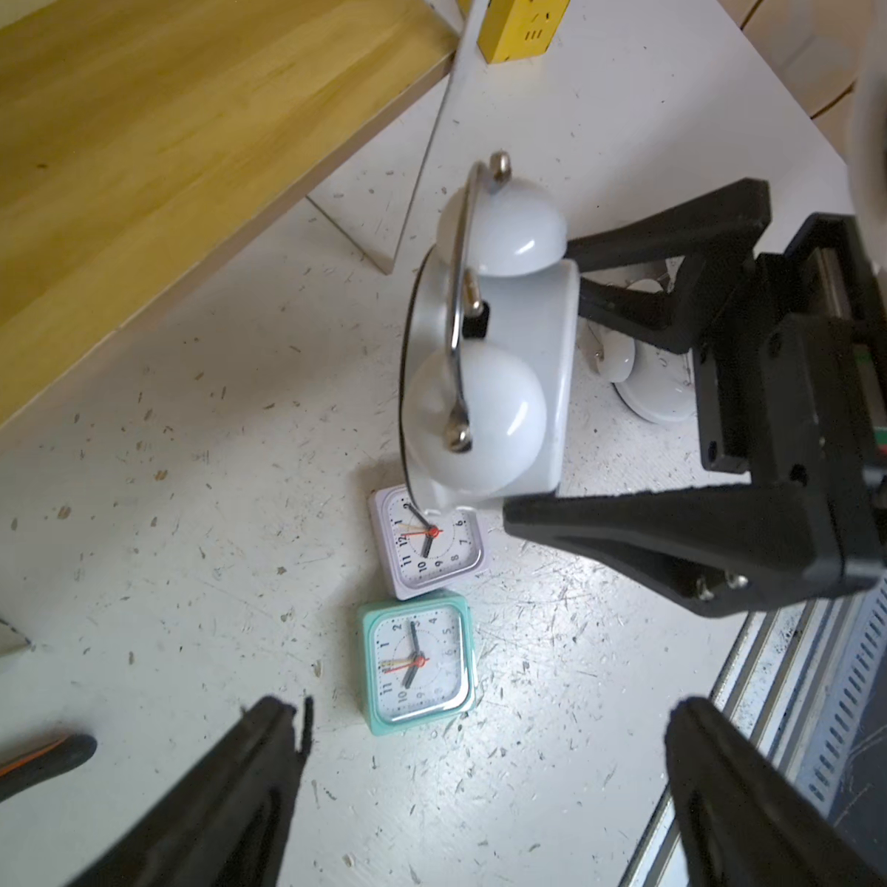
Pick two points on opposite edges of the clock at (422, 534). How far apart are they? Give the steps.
True size: about 6.0 cm
Endpoints: (378, 549), (475, 517)
Size in the image = sqrt((475 - 378)^2 + (549 - 517)^2) = 102 px
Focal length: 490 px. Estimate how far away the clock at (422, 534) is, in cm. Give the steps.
Depth = focal length * true size / size in the image = 490 * 6.0 / 102 = 28.8 cm
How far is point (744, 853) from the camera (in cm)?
6.9
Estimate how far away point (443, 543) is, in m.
0.289
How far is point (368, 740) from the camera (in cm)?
27.6
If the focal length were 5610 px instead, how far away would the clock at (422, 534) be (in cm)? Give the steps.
Depth = focal length * true size / size in the image = 5610 * 6.0 / 102 = 330.0 cm
